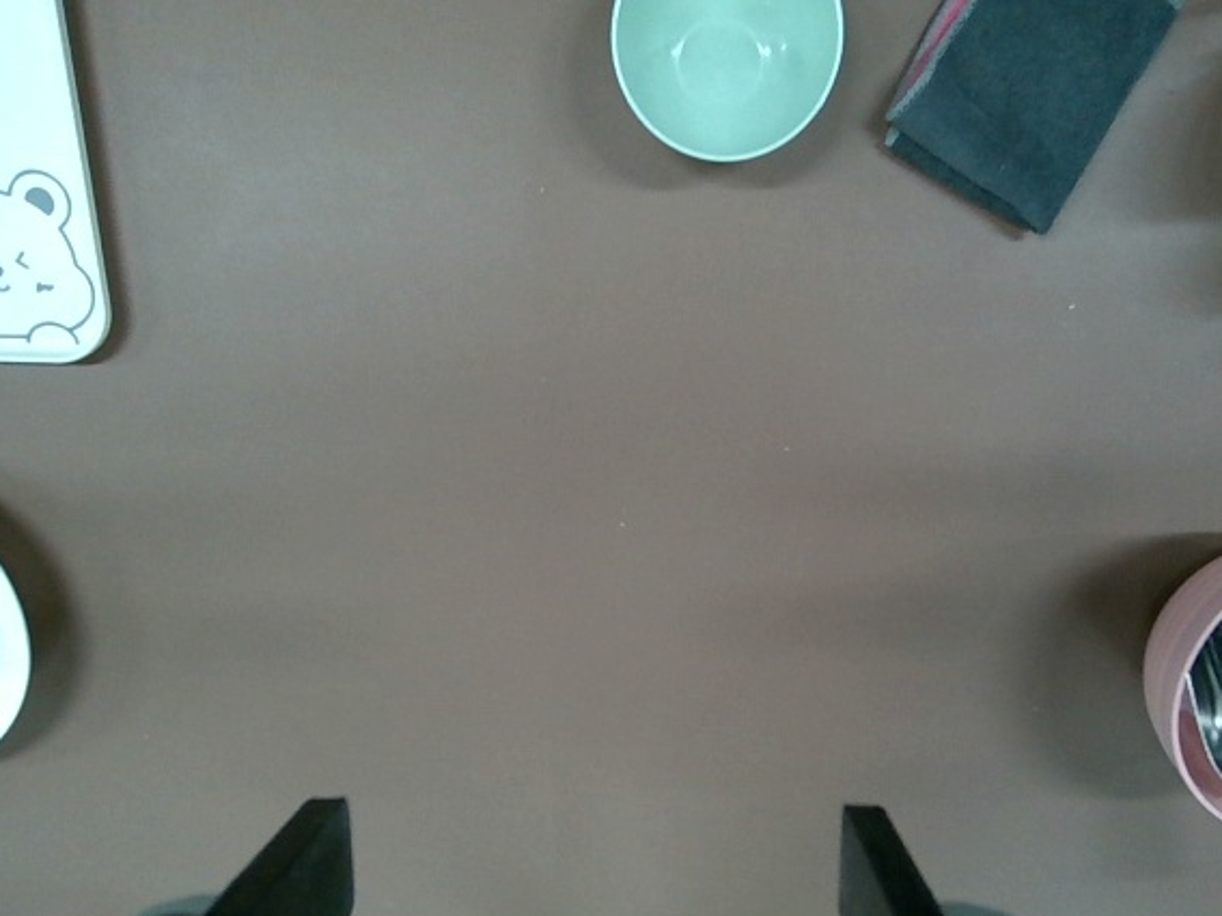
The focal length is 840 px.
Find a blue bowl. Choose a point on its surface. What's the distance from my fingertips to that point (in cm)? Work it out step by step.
Where the fingertips would meet: at (603, 824), depth ≈ 16.4 cm
Blue bowl: at (723, 76), depth ≈ 47.7 cm
Ahead = object depth − fingertip depth = 47.7 − 16.4 = 31.3 cm
Right of the fingertips ≈ 4.8 cm
Down from the fingertips ≈ -31.5 cm
Straight-line distance = √(ahead² + right² + down²) = √(31.3² + 4.8² + (-31.5)²) = 44.7 cm
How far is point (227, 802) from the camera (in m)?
0.610
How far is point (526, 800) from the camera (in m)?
0.611
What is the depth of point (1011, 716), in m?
0.597
